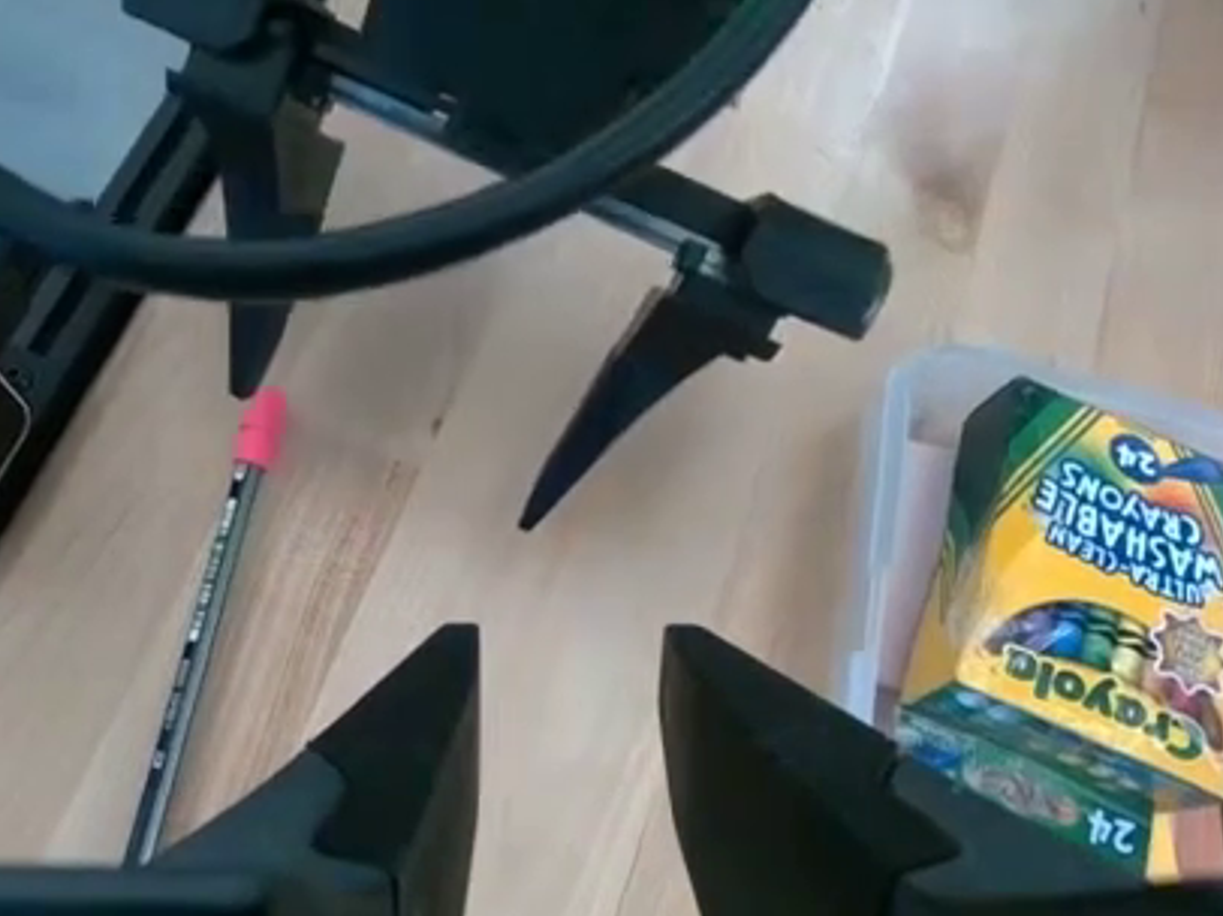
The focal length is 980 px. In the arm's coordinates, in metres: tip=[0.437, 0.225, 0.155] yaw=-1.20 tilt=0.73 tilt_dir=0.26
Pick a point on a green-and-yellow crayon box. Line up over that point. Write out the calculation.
Green-and-yellow crayon box: at (1076, 640)
Going straight down, the gripper lands at: (455, 804)
Error right in the picture ≈ 0.153 m
Error up in the picture ≈ 0.037 m
Picture right, in the arm's axes = (cos(yaw), sin(yaw)) = (cos(-1.20), sin(-1.20)) = (0.362, -0.932)
Picture up, in the arm's axes = (-sin(yaw), cos(yaw)) = (0.932, 0.362)
Move = error right × picture right + error up × picture up = 0.153 × (0.362, -0.932) + 0.037 × (0.932, 0.362) = (0.090, -0.129) m
Goal = tip + move = (0.437, 0.225) + (0.090, -0.129) = (0.527, 0.096) m
Distance to move = √(0.090² + (-0.129)²) = 0.157 m
Lined up before moving (within 0.02 m)? 0.157 ≥ 0.02, so no
